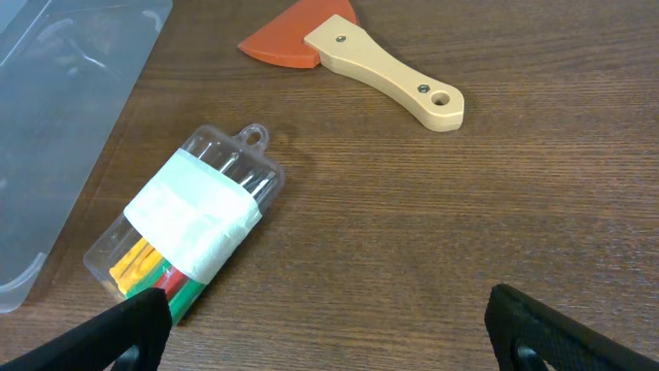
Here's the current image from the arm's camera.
Would a person facing the camera need to reach to their right to get the container at <166, 246>?
yes
Dragging the container at <166, 246> to the right in the image: toward the centre or away from the centre?
toward the centre
